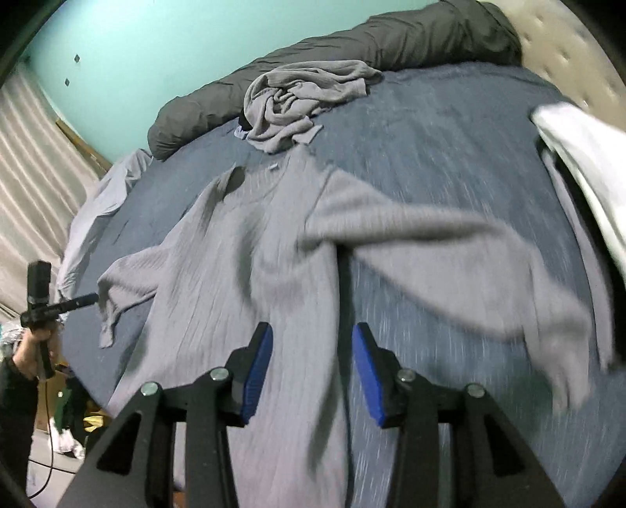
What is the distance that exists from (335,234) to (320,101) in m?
0.493

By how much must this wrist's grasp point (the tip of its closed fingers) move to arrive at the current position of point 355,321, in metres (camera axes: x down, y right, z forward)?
(0.019, 0.043, 0.126)

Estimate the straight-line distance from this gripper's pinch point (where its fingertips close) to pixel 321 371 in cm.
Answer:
11.4

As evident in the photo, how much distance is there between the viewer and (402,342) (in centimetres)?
22.1

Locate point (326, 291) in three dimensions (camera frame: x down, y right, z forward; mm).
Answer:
(23, 13, 257)

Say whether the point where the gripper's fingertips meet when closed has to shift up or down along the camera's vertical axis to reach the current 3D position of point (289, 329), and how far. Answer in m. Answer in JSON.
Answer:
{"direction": "down", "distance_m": 0.030}

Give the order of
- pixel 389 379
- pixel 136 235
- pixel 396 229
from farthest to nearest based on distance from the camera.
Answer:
pixel 136 235 → pixel 396 229 → pixel 389 379

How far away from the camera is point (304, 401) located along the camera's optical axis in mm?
217

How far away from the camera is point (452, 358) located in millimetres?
188

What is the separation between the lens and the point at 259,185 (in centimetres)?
46.4

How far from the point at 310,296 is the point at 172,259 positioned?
0.350 m

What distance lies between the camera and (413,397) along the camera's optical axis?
64mm

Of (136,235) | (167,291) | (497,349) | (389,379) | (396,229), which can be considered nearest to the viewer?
(389,379)

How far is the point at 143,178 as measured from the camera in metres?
1.033

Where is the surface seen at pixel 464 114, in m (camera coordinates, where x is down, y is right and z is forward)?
(-0.314, 0.302, 0.337)

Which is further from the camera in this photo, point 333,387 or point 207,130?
point 207,130

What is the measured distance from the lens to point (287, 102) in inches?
21.55

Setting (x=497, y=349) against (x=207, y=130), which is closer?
(x=497, y=349)

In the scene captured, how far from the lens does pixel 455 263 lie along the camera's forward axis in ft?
0.730

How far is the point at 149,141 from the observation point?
875 mm

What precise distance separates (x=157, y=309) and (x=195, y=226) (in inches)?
7.50

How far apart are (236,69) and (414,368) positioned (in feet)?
4.310

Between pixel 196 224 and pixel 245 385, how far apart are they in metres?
0.471

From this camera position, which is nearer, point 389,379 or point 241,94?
point 389,379

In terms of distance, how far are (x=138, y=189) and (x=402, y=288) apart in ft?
4.282

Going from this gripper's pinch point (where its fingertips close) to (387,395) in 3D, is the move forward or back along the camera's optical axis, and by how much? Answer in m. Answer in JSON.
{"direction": "back", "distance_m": 0.059}

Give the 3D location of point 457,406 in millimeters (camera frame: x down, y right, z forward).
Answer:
(46, 48, 61)
